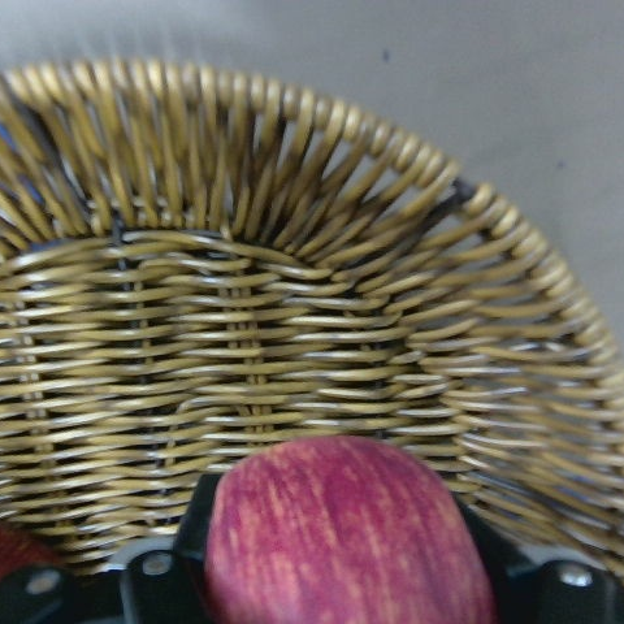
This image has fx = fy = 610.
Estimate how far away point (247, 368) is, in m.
0.176
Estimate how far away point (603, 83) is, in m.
0.159
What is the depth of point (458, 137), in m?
0.162
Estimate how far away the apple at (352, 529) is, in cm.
11.6
